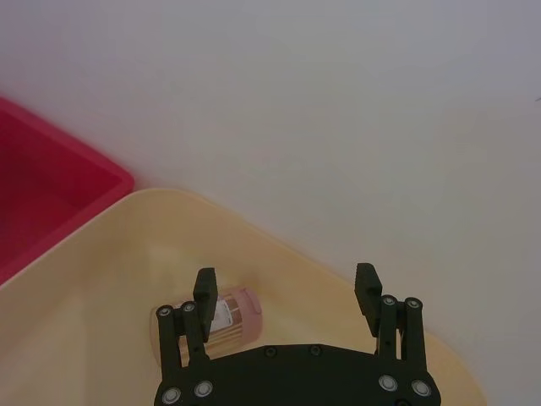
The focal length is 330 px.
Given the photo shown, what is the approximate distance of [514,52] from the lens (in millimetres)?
178

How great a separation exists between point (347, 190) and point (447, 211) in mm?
72

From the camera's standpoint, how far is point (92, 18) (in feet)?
0.83

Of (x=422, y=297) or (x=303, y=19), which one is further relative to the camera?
(x=422, y=297)

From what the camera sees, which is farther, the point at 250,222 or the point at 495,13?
the point at 250,222

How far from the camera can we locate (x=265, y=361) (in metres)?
0.10

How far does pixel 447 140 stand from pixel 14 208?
0.34 m

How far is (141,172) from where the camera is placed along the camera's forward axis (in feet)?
1.02

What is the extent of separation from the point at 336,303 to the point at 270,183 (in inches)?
4.78

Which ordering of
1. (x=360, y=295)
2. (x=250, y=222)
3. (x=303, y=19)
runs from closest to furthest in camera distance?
(x=360, y=295)
(x=303, y=19)
(x=250, y=222)

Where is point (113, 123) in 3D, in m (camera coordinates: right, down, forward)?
(-0.141, -0.071, 0.295)

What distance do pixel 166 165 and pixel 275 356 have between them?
23.2 centimetres

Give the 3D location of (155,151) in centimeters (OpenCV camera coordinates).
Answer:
(-10.5, -4.6, 29.7)

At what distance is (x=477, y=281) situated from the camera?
25.3 centimetres

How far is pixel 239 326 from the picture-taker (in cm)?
26.0

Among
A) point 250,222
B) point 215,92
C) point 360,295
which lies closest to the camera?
point 360,295

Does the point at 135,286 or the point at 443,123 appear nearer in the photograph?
the point at 443,123

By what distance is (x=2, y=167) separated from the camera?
287mm

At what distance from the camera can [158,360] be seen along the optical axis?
24.4cm

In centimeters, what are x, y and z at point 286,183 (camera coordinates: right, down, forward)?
(1.1, -1.6, 26.8)

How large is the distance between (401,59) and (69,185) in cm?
27.8

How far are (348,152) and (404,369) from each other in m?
0.16

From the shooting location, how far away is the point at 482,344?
0.28 meters
